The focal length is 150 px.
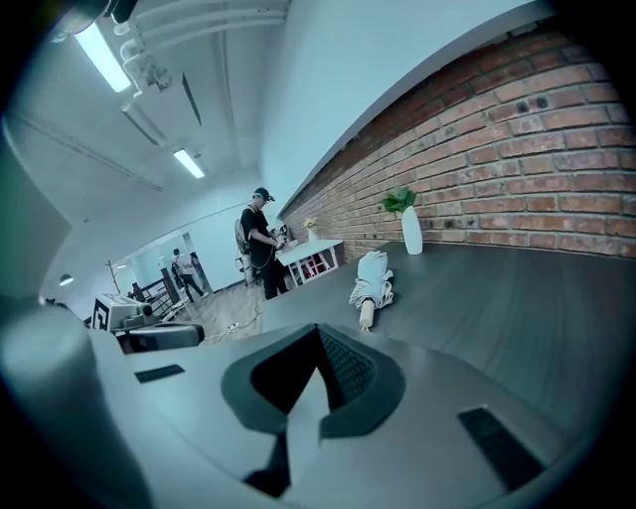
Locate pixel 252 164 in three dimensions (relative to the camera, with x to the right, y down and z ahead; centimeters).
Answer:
(-191.4, -252.1, 384.1)

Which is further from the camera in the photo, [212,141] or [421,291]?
[212,141]

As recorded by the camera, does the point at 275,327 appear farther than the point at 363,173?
No

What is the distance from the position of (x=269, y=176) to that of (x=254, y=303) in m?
2.542

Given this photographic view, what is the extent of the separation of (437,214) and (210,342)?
2682 millimetres

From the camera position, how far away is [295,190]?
177.3 centimetres

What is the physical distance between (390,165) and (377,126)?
227 millimetres

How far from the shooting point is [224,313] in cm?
240.0

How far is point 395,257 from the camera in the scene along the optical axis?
63.8 centimetres

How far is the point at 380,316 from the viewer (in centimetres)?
34.5

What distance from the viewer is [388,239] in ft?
2.983

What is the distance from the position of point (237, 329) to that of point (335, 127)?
2.447 m

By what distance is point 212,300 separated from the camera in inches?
128.46

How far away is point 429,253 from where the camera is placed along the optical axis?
55.0 centimetres

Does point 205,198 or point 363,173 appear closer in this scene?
point 363,173

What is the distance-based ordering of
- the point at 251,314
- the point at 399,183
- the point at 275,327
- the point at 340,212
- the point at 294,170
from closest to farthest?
the point at 275,327 < the point at 399,183 < the point at 340,212 < the point at 294,170 < the point at 251,314

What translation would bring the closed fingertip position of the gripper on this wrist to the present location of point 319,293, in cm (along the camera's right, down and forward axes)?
(1.2, 11.6, 46.7)

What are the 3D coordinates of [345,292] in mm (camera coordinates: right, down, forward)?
(96, 149, 515)

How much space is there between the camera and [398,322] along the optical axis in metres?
0.301

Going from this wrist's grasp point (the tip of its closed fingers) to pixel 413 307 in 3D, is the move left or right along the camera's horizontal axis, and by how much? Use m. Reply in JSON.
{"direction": "right", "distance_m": 0.245}

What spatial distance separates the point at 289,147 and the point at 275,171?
96.5cm

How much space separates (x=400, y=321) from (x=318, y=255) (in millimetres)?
1237

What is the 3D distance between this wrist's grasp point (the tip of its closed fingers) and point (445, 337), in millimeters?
294

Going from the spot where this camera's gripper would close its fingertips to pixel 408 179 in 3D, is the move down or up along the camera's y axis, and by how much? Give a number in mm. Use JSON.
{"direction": "up", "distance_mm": 401}

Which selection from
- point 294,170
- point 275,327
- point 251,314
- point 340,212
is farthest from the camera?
point 251,314

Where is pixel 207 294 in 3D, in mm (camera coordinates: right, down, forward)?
(-3312, 1319, 3784)

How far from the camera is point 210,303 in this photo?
10.162ft
